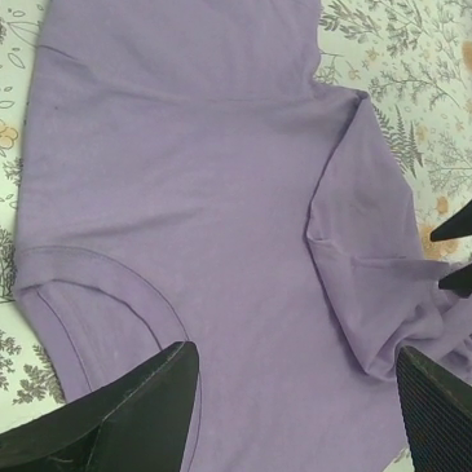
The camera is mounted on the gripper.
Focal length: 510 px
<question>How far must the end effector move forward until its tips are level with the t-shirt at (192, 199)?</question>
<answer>around 19.7 centimeters</answer>
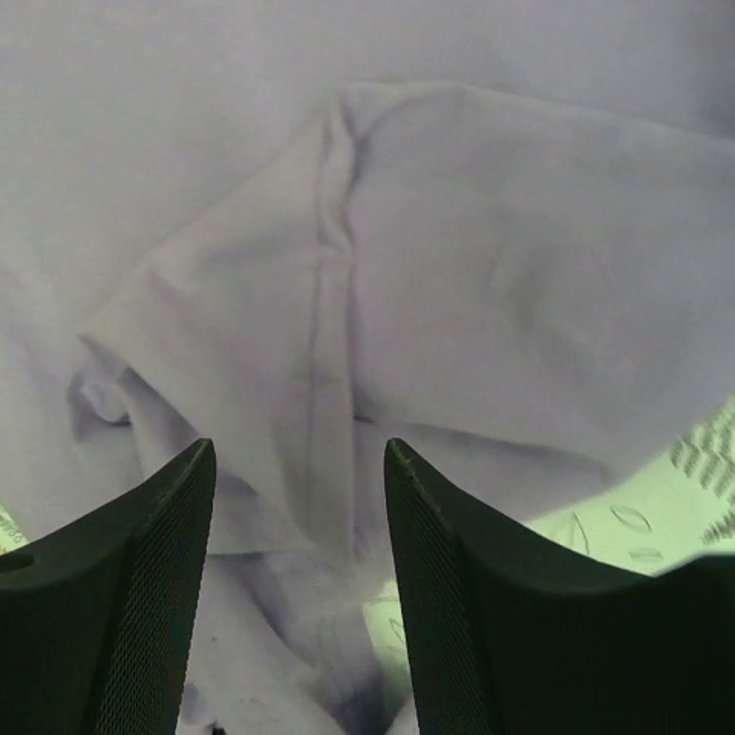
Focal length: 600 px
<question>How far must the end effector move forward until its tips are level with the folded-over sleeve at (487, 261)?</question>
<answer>around 6.4 centimeters</answer>
